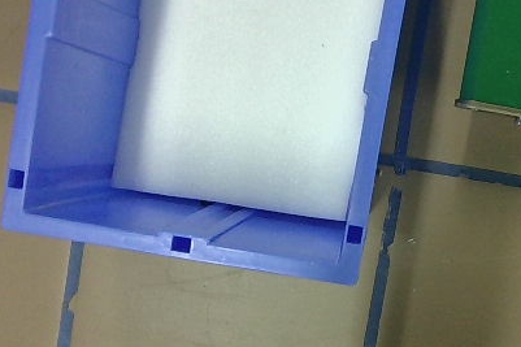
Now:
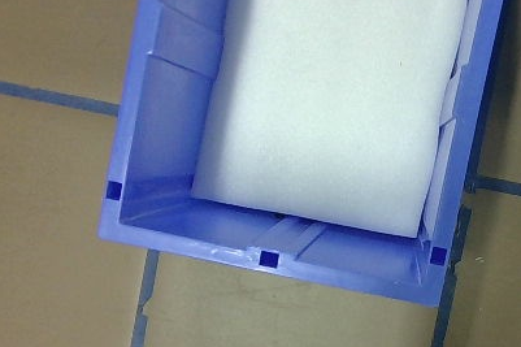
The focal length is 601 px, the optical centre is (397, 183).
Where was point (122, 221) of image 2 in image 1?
[27, 210]
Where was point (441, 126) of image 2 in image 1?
[365, 108]
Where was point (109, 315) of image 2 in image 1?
[34, 312]
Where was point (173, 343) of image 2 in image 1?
[102, 338]
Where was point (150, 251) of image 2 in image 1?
[73, 245]
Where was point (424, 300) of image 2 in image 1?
[343, 280]
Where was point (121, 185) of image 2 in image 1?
[24, 173]
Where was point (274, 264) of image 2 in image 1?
[187, 249]
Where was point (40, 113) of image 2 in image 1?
out of view
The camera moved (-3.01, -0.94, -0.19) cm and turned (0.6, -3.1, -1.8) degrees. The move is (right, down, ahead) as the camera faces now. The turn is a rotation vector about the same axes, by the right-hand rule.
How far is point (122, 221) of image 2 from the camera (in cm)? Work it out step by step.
In image 1: (27, 210)
Lens distortion: small
Without the rotation = (27, 210) rotated by (-0.6, 3.1, 1.8) degrees = (70, 205)
Parallax in x = 70 - 122 = -52 px
Pixels from centre = 70 - 397 = -327 px
Depth = (focal length * move right - pixels from centre * move ahead) / parallax = (601 * (-3.01) - (-327) * (-0.19)) / (-52) = (-1809.01 - 62.13) / (-52) = -1871.14 / (-52) = 36.0 cm
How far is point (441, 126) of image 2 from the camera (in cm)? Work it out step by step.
In image 1: (365, 108)
Lens distortion: small
Without the rotation = (365, 108) rotated by (-0.6, 3.1, 1.8) degrees = (400, 114)
Parallax in x = 400 - 441 = -41 px
Pixels from centre = 400 - 397 = 3 px
Depth = (focal length * move right - pixels from centre * move ahead) / parallax = (601 * (-3.01) - 3 * (-0.19)) / (-41) = (-1809.01 - (-0.57)) / (-41) = -1808.44 / (-41) = 44.1 cm
